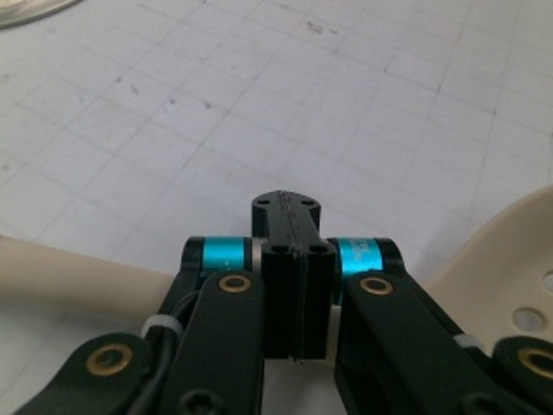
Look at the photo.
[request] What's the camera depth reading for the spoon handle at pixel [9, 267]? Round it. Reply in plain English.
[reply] Looking through the camera, the spoon handle at pixel [9, 267] is about 9 centimetres away.
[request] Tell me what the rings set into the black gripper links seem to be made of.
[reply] Brass-coloured metal
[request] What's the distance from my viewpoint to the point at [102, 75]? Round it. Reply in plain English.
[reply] The camera sees the point at [102, 75] at a depth of 15 centimetres.
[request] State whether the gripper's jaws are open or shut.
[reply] The gripper's jaws are shut, with their tips pressed together.
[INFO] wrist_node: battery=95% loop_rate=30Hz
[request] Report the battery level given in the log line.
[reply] The battery level is 95%.
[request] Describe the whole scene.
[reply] A black mechanical gripper with bright blue parts reaches in from the bottom of the view, over a pale surface marked with faint grid lines and dark scuffs. A beige utensil with holes in its wide end lies across the lower part of the view, behind the gripper. Part of a round, shiny rim shows in the top left corner.
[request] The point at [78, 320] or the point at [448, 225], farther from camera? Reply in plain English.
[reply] Between the point at [78, 320] and the point at [448, 225], the greater distance from the camera belongs to the point at [448, 225].
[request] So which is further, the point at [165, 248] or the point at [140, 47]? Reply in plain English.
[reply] Between the point at [165, 248] and the point at [140, 47], the object deeper in the scene is the point at [140, 47].
